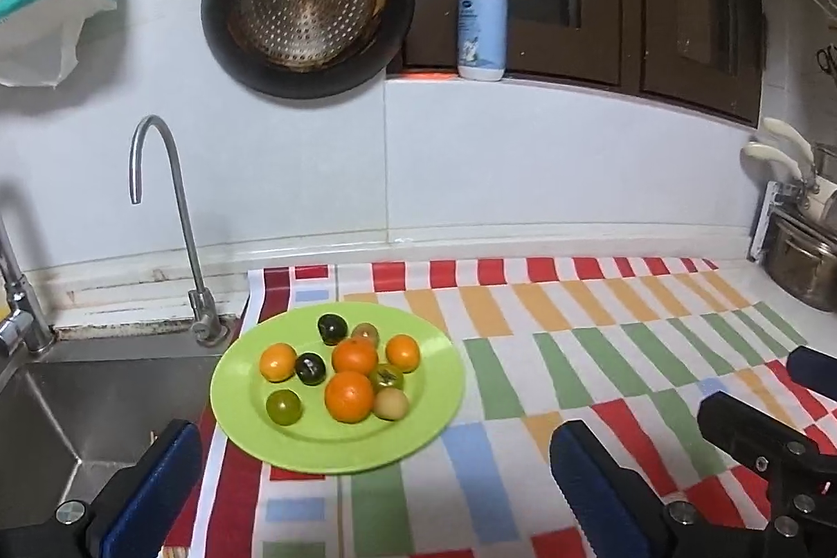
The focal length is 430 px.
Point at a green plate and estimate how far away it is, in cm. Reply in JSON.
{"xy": [318, 443], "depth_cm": 31.0}
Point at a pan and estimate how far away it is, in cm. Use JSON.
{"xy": [321, 24], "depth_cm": 36.1}
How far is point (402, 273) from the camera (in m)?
0.534
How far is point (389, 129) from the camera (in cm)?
46.8
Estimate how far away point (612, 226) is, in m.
0.558
